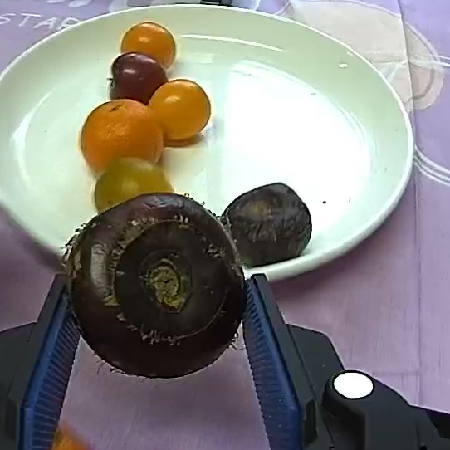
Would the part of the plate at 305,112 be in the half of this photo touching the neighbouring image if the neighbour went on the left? no
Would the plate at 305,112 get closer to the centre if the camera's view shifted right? yes
